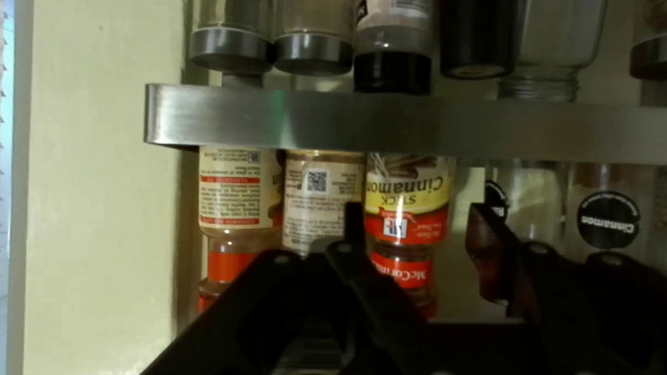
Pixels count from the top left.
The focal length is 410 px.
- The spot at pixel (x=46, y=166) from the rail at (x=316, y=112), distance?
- 17.3 centimeters
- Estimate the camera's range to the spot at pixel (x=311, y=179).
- 20.4 centimeters
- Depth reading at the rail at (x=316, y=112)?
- 16.8 centimeters
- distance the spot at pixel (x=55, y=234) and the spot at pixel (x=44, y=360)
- 7.4 centimeters
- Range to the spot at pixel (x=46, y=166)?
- 23.7 centimeters
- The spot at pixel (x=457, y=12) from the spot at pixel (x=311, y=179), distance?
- 11.2 centimeters
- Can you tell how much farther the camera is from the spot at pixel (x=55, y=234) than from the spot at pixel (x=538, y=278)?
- 13.5 centimeters
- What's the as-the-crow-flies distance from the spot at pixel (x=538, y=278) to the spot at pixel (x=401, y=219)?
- 9.4 centimeters
